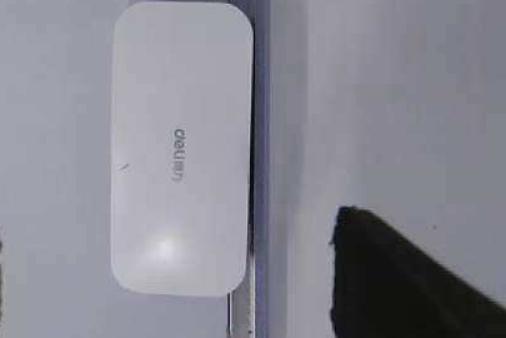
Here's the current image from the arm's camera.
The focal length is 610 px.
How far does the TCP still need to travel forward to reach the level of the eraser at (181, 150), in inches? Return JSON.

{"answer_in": 5.4}

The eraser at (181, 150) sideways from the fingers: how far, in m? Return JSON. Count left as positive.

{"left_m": -0.010}

